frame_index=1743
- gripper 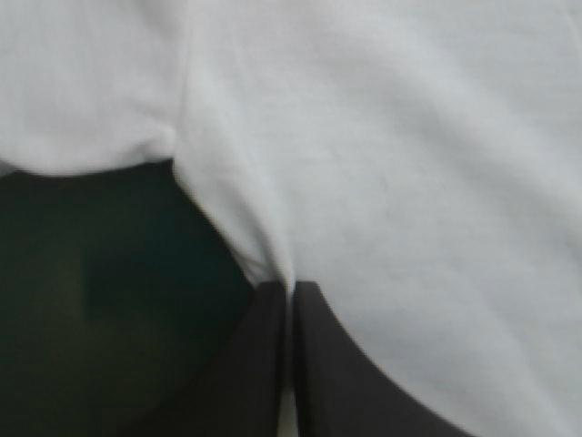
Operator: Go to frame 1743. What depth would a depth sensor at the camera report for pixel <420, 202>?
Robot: Around 12 cm.
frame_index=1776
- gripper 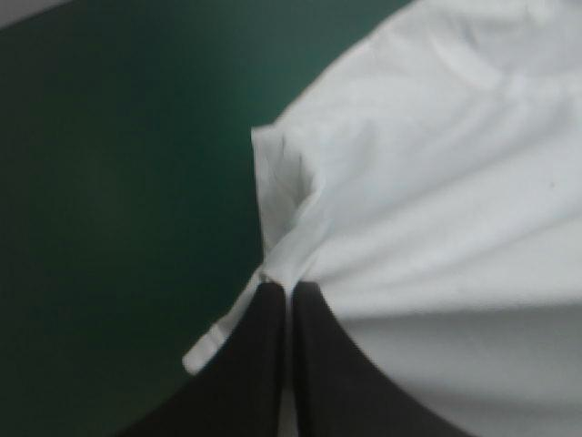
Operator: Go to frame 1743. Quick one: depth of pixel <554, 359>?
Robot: Approximately 13 cm.
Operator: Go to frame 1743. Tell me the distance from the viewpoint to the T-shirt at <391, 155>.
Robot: 12 cm, roughly.
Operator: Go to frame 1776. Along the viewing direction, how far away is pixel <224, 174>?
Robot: About 37 cm from the camera.
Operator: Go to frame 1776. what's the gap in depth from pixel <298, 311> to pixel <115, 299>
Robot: Looks like 26 cm.
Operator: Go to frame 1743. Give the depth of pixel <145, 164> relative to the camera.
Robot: Maybe 12 cm.
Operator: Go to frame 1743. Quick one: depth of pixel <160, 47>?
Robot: Depth: 12 cm.
